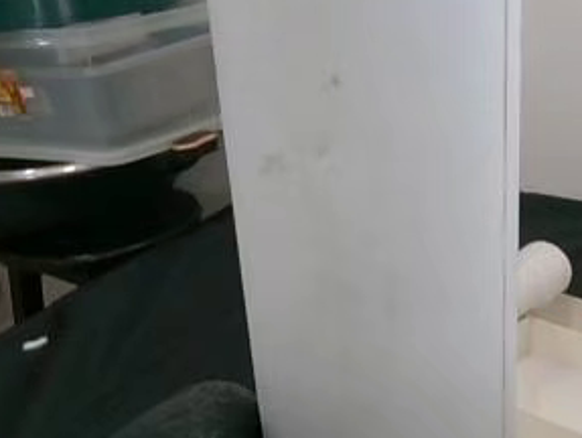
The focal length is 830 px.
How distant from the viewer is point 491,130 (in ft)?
0.257

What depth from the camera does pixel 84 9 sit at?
2.413ft

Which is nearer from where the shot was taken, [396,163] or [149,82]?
[396,163]

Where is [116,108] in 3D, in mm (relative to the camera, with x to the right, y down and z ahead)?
(-142, -89, 732)

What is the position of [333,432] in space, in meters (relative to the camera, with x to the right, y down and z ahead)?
(0.004, 0.022, 0.085)

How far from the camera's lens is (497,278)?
0.082 metres

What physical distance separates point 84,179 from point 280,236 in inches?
27.36

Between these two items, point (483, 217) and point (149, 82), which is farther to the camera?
point (149, 82)

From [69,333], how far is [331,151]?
0.714 metres

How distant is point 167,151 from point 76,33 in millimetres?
118

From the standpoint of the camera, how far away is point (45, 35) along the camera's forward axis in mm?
720

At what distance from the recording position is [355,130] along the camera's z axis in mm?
76

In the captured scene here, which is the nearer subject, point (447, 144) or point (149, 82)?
point (447, 144)

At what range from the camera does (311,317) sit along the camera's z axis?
0.083 m

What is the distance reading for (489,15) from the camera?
7.6 centimetres

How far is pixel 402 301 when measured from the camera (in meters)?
0.080

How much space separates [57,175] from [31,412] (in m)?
0.209

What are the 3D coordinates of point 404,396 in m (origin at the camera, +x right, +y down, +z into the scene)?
(0.011, 0.018, 0.082)

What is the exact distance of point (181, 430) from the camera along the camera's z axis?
8.1 cm

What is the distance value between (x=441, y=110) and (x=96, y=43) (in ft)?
2.213

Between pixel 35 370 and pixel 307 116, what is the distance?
67.3 cm
